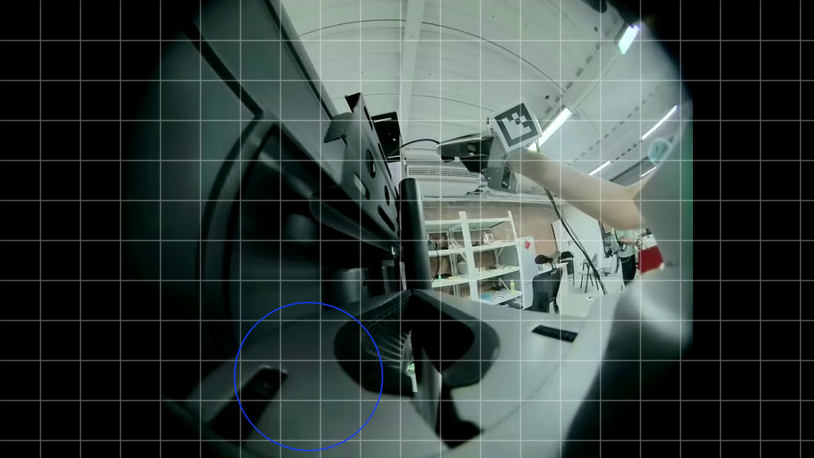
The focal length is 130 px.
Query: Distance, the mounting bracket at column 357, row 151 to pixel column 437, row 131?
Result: Approx. 192.8 cm
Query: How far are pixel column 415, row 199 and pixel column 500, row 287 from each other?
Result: Approx. 292.2 cm
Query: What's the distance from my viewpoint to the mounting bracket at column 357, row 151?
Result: Approx. 9.4 cm
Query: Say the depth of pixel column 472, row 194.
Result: Approx. 276.9 cm
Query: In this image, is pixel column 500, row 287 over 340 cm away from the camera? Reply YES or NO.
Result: NO
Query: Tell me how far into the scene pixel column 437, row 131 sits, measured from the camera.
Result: Approx. 157.0 cm
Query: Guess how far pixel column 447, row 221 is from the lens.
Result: Approx. 194.1 cm
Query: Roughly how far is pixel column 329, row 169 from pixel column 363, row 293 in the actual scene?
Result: Approx. 17.2 cm
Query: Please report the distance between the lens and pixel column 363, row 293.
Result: Approx. 17.5 cm
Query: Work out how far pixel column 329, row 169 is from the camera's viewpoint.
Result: Approx. 6.6 cm
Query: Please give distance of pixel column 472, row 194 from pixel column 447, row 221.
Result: Approx. 130.1 cm
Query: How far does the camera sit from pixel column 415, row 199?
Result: Approx. 28.7 cm
